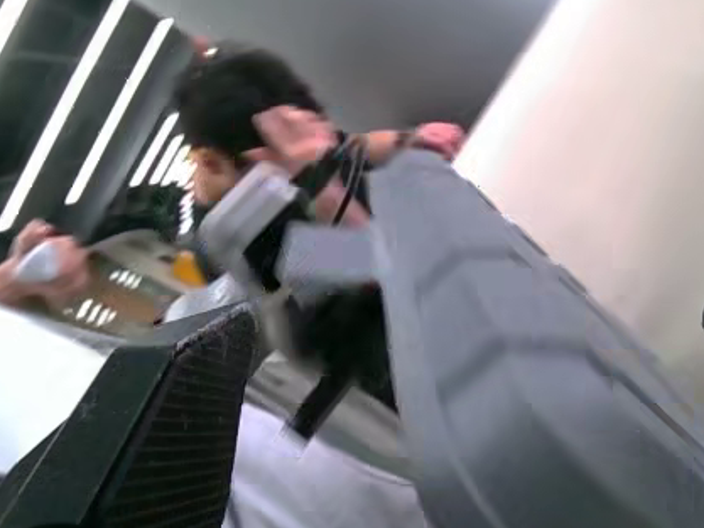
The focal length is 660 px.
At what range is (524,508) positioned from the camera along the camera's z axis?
0.242 ft

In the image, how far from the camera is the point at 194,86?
0.500 metres

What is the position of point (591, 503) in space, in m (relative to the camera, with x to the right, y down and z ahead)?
(0.027, 0.027, 0.072)

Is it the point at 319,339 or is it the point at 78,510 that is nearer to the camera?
the point at 78,510

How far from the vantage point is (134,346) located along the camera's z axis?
8.0cm

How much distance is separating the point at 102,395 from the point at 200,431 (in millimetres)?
13

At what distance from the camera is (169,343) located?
3.11 inches

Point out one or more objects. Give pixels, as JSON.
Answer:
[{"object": "person", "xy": [247, 102]}]

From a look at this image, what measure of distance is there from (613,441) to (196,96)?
453 millimetres

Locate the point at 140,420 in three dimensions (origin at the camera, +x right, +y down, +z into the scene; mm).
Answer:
(-20, 15, 67)

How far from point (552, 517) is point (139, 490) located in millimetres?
44

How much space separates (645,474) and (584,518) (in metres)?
0.011

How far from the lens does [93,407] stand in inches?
2.76

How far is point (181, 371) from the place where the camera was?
0.075 meters

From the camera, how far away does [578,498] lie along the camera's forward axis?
0.238ft

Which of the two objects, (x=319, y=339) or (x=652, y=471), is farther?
(x=319, y=339)

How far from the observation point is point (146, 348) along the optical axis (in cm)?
7.9
